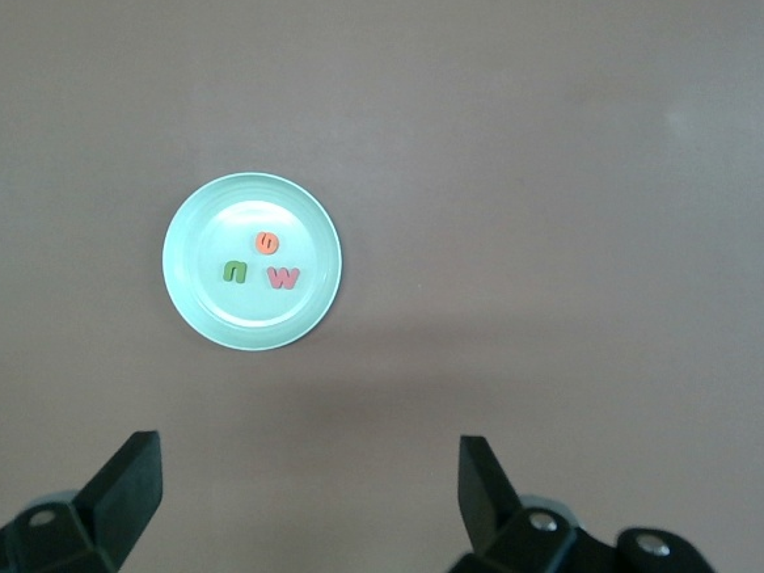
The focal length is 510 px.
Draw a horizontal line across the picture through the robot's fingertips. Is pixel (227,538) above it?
no
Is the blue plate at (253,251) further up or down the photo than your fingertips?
up
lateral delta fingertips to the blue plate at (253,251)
left: 0.093 m
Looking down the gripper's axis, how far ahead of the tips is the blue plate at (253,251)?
about 0.425 m
